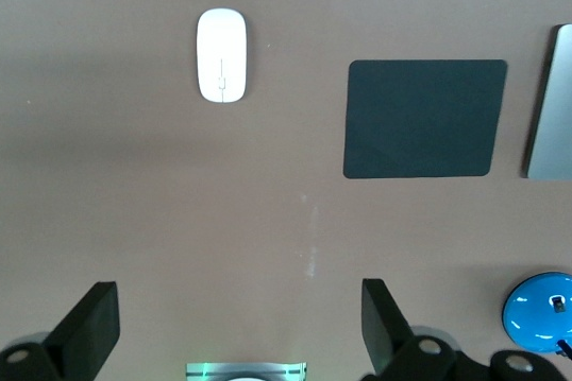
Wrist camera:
The width of the mouse is 5.8 centimeters.
The camera is separated from the mouse by 48.3 centimeters.
The length of the mouse is about 11.3 centimeters.
